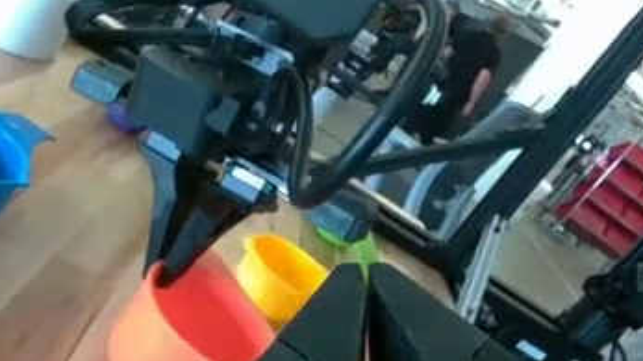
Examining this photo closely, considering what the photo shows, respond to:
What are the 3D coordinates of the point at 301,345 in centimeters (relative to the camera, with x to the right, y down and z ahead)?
(-0.2, 2.0, 7.2)

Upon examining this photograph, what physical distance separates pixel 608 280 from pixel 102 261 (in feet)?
2.466

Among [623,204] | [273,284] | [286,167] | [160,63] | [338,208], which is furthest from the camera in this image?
[623,204]

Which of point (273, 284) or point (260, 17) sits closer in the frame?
point (260, 17)

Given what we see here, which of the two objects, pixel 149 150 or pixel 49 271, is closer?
pixel 149 150

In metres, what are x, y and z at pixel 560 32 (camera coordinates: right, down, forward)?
(1.667, -1.034, 4.204)

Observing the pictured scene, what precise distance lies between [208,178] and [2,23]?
0.370 m

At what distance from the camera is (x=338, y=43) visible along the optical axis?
24.3 cm

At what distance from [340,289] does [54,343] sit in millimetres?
280

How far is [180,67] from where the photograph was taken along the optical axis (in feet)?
0.867

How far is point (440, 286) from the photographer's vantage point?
0.786m

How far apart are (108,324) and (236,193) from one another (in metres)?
0.124

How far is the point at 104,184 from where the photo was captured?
491mm

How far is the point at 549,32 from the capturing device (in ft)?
13.866

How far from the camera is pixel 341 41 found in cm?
24.2

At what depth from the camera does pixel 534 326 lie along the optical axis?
2.846ft

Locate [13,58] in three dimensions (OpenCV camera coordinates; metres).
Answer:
(-0.303, -0.120, 0.585)

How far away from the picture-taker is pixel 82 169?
0.488 m

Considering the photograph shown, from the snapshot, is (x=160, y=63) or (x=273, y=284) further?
(x=273, y=284)

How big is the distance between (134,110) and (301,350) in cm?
22.1

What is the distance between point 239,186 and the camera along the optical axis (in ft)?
1.026

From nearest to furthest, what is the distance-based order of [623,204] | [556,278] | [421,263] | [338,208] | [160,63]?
[160,63], [338,208], [421,263], [556,278], [623,204]

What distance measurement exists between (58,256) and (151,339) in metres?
0.128
